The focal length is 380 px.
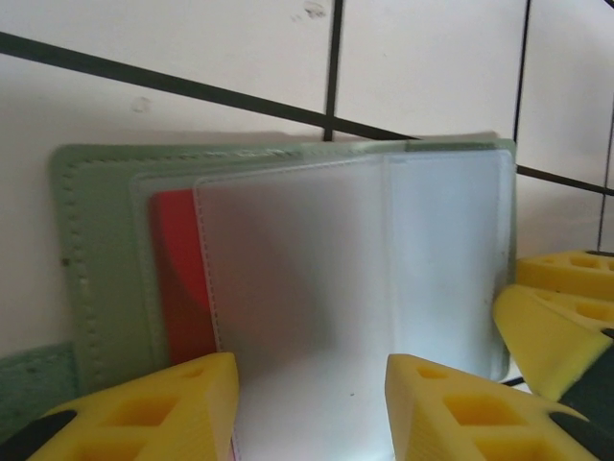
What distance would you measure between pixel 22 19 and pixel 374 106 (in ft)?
0.297

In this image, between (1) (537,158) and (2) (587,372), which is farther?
(1) (537,158)

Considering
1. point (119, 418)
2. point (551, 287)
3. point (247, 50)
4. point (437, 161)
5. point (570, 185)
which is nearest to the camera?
point (119, 418)

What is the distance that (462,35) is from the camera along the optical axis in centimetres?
14.1

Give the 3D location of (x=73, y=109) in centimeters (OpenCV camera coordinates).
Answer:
(-4.8, -2.6, 7.8)

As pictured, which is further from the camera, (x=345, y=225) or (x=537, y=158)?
(x=537, y=158)

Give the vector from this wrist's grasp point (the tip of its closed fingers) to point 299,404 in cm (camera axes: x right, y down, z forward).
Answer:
(-0.3, 1.4, 1.2)

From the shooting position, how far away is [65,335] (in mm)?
80

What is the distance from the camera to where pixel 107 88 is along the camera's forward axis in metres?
0.081

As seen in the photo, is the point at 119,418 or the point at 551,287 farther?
the point at 551,287

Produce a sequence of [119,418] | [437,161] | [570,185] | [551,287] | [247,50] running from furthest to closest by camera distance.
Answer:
[570,185] > [551,287] > [437,161] > [247,50] > [119,418]

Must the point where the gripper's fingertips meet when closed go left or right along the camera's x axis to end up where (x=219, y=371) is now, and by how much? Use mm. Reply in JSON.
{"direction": "left", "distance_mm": 20}

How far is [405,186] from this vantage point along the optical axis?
11.9 cm

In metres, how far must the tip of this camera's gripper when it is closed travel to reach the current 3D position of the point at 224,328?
0.024

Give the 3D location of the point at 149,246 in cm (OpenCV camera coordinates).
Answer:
(-3.5, 0.3, 8.5)

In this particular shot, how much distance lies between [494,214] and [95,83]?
0.451 ft

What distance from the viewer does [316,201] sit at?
103 mm

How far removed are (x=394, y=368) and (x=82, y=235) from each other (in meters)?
0.074

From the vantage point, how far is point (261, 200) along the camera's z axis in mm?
95

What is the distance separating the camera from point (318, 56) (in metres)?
0.108

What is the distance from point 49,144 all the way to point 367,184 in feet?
0.258

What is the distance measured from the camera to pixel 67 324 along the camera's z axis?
80 millimetres

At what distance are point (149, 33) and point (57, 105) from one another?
26mm

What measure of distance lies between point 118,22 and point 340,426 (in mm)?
121

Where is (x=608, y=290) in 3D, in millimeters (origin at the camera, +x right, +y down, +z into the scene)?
(117, 22, 145)

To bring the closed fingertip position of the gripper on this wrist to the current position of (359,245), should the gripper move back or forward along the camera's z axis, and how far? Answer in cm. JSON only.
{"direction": "forward", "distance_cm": 1.7}

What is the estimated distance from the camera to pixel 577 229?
0.203m
